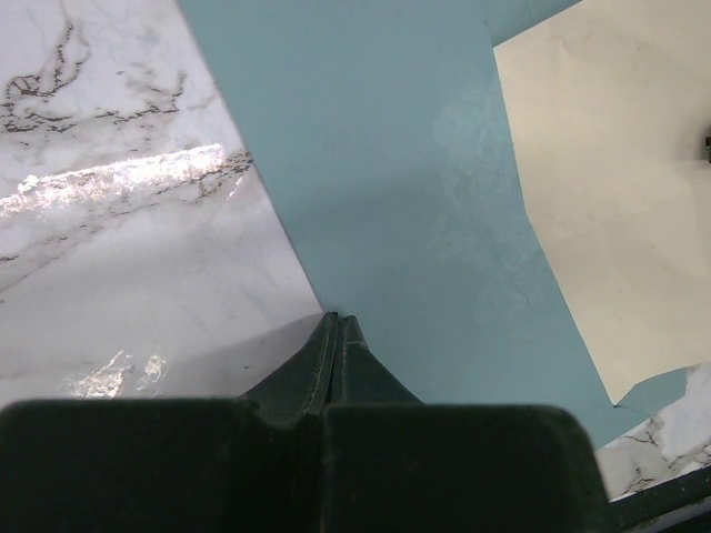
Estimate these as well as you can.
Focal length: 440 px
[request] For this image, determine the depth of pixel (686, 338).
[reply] approximately 0.190 m
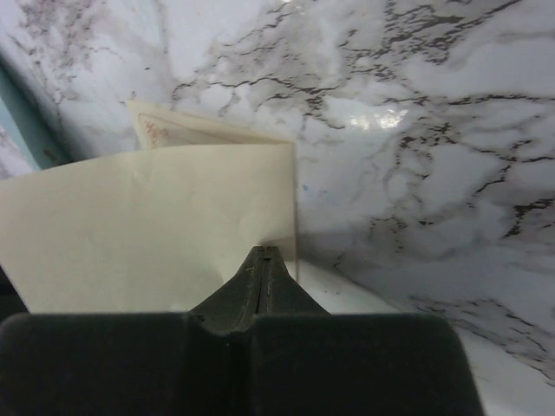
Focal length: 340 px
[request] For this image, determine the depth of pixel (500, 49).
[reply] approximately 0.069 m
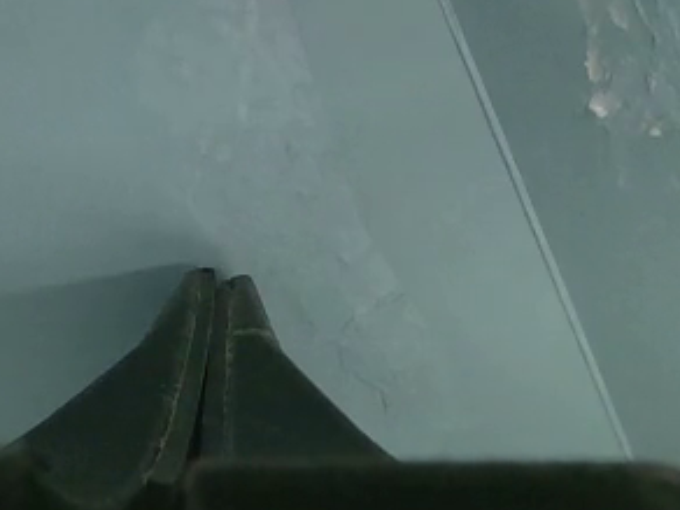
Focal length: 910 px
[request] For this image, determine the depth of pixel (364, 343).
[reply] approximately 0.165 m
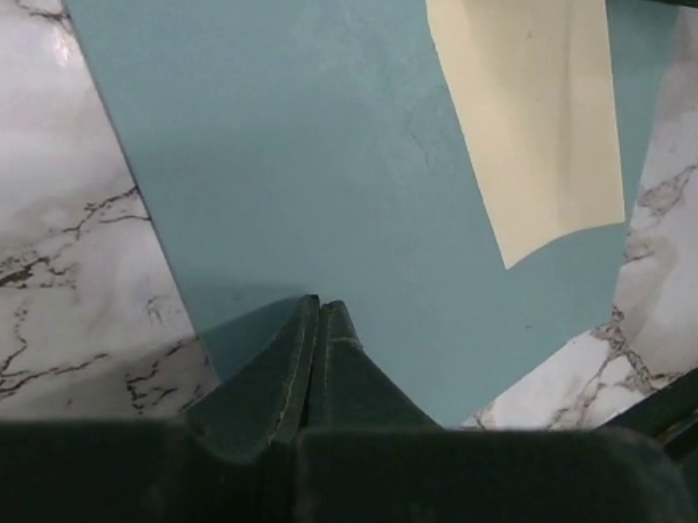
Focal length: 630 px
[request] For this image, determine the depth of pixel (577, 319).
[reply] approximately 0.211 m
